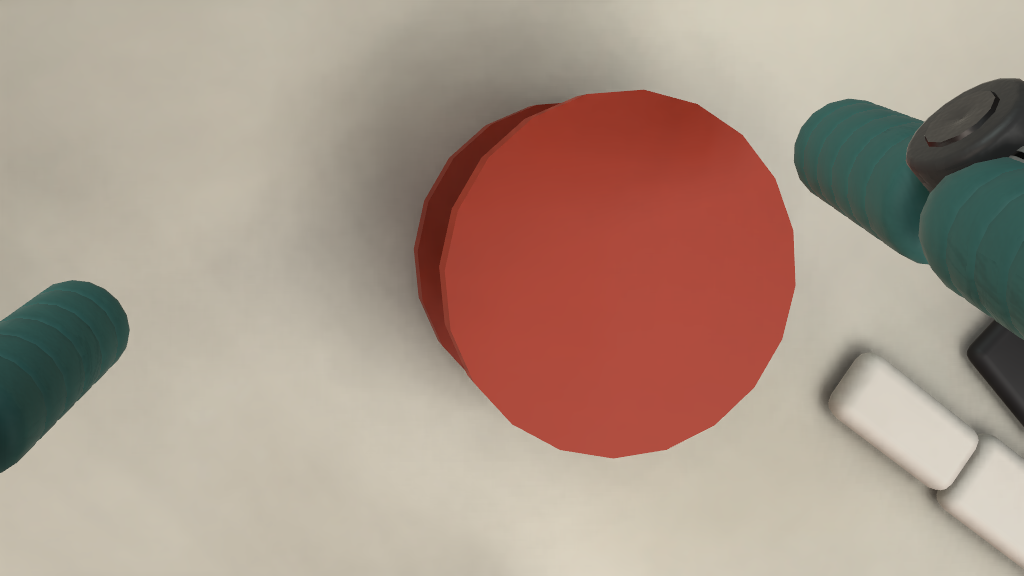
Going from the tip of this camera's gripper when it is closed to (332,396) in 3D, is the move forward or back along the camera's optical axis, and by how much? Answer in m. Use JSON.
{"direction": "forward", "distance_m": 0.035}

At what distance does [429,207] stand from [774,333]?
72 mm

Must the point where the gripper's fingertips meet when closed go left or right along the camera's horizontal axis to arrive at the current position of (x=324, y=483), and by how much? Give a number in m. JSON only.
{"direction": "left", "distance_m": 0.039}

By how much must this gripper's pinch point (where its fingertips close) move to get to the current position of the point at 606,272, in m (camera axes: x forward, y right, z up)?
(0.003, 0.018, 0.027)

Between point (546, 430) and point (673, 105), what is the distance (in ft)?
0.202

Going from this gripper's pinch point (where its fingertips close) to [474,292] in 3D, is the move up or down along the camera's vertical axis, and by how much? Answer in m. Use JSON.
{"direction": "up", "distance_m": 0.024}

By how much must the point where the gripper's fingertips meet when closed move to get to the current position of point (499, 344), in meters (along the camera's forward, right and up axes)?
(0.001, -0.001, 0.015)

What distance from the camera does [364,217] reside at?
7.77 inches

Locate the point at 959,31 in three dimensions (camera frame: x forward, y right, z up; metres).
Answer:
(0.223, 0.105, 0.060)

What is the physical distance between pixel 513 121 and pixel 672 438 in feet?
0.234

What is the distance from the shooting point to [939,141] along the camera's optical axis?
10.7 cm

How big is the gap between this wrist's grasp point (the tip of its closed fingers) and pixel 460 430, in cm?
4.4

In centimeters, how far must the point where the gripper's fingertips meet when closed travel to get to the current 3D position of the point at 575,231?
3.7

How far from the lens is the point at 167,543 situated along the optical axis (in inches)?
7.74

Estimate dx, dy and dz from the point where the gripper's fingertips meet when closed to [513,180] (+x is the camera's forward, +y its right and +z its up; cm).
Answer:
(-0.3, 0.2, 4.3)

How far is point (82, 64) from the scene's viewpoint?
181mm

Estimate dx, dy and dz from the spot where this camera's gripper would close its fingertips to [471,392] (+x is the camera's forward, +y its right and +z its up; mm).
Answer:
(42, -8, 2)

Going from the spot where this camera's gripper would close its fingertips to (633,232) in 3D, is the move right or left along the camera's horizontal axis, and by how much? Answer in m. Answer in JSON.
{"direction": "right", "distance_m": 0.023}

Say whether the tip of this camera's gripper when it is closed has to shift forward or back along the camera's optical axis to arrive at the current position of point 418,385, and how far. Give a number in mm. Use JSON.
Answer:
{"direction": "forward", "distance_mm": 39}

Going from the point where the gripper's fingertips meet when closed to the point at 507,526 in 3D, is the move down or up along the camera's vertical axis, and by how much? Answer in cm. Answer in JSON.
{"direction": "down", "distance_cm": 2.9}
